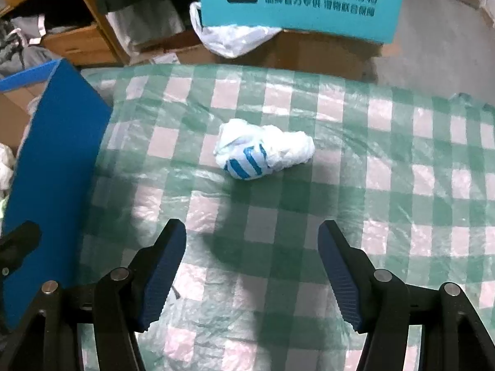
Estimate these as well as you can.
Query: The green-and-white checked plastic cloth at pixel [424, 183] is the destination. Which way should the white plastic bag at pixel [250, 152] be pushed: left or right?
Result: right
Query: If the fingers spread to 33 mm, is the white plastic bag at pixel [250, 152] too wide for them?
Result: yes
